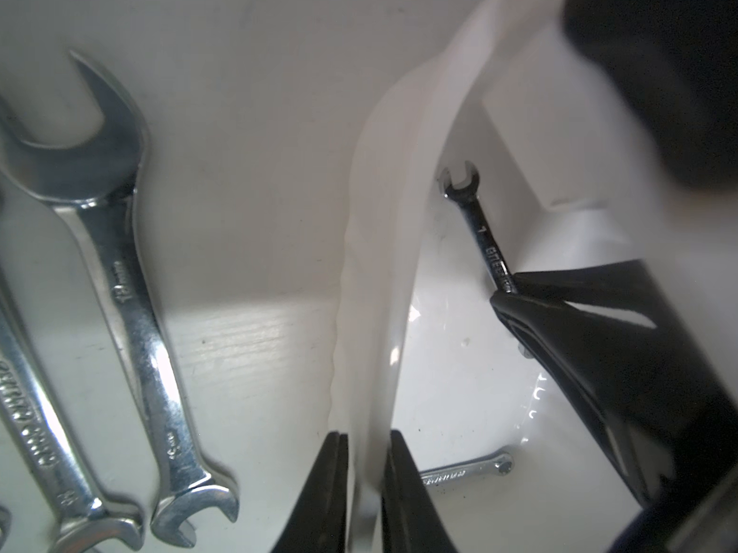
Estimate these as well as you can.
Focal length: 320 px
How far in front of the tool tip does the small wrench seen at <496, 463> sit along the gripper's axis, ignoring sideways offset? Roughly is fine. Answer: Roughly 59 mm.
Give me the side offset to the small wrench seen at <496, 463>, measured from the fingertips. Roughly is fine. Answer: 78 mm right.
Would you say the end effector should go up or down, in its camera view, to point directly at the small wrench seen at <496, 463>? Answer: Looks like down.
